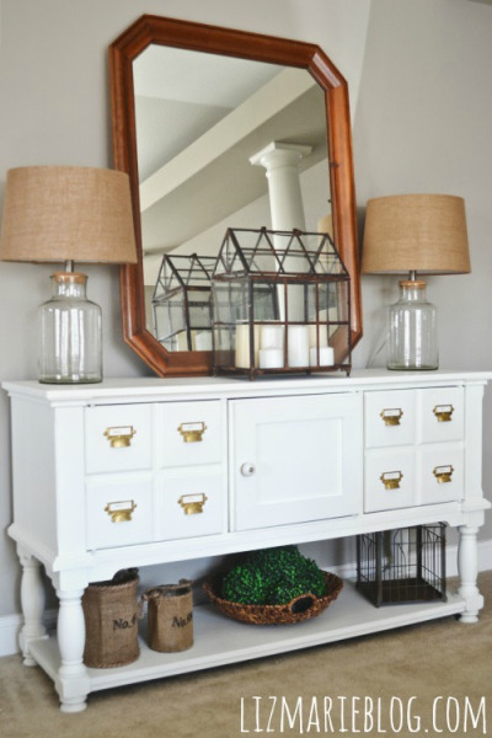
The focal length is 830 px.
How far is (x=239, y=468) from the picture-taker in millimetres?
2248

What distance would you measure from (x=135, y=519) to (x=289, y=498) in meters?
0.46

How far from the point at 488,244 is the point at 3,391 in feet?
6.32

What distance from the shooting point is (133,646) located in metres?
2.21

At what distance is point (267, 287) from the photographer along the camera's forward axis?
2.57 metres

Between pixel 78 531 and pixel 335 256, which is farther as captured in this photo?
pixel 335 256

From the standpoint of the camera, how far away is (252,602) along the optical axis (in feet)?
7.96

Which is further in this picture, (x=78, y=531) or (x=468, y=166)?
(x=468, y=166)

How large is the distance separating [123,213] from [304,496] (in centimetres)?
94

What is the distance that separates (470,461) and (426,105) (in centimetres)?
135

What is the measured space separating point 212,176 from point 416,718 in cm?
164

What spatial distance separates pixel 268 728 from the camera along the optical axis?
1.97 metres

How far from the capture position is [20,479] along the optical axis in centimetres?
233

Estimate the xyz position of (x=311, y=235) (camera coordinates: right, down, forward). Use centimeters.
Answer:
(22, -44, 272)

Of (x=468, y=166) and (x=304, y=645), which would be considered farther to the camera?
(x=468, y=166)

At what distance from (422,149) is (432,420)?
1104 millimetres

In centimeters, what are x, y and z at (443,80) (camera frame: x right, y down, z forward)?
(74, -108, 311)

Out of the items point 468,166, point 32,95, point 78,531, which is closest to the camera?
point 78,531

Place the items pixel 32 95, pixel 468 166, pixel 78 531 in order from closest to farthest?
pixel 78 531 < pixel 32 95 < pixel 468 166

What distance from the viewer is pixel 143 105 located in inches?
98.5

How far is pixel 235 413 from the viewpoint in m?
2.24

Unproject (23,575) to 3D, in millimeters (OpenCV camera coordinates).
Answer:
(-630, 584, 2354)

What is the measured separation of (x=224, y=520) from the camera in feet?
7.34
